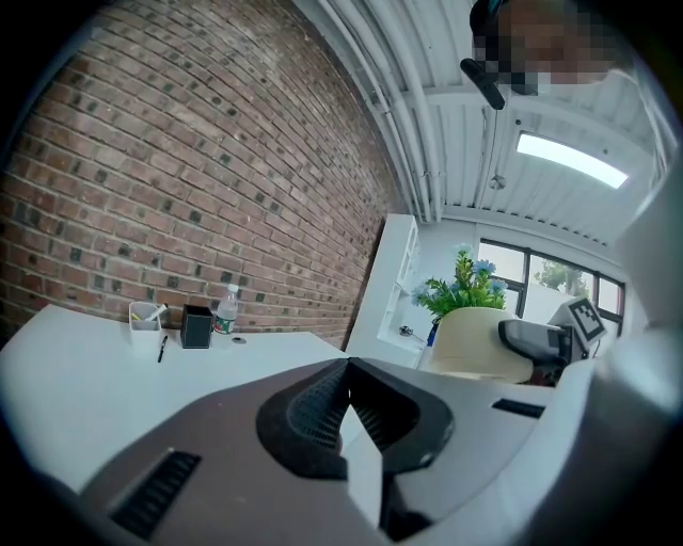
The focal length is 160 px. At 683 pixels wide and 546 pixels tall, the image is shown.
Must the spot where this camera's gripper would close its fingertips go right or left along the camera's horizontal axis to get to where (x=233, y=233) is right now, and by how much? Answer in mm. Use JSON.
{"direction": "left", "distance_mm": 311}

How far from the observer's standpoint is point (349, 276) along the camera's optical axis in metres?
0.992

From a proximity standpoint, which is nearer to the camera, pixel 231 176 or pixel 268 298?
pixel 231 176

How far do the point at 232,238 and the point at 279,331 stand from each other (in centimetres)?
41.1

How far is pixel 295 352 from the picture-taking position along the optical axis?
515 mm

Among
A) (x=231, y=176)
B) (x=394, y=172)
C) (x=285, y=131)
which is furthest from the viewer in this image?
(x=394, y=172)

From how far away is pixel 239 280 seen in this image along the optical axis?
0.439 m

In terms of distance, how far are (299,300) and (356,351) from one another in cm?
76.9

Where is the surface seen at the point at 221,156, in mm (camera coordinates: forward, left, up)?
(286, 301, 293)

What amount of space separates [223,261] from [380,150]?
1077mm

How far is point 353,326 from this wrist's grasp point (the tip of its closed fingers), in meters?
1.217

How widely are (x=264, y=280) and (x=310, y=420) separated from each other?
0.520 m

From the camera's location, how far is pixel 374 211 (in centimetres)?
102.9

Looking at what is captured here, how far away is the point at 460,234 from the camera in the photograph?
2077 mm

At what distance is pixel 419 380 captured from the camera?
7.2 centimetres

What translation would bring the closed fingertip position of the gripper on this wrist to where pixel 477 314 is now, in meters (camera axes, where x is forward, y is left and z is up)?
(0.033, -0.137, 0.011)

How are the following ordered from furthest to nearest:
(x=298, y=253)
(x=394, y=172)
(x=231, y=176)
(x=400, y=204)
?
(x=400, y=204)
(x=394, y=172)
(x=298, y=253)
(x=231, y=176)

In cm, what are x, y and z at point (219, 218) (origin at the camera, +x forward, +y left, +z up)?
(34.1, 31.9, 14.6)

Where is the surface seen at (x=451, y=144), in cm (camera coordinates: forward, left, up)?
(112.2, -103.9, 125.9)

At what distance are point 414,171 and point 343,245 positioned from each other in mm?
1499

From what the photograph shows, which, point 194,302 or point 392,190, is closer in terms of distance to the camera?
point 194,302

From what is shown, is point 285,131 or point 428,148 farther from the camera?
point 428,148

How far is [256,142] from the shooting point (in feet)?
1.113

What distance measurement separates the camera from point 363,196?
87.1 centimetres

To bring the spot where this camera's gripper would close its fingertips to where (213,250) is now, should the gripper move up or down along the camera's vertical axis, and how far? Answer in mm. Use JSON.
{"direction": "up", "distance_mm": 119}

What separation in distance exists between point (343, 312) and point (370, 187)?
82.1 cm

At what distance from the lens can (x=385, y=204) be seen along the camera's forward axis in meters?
1.158
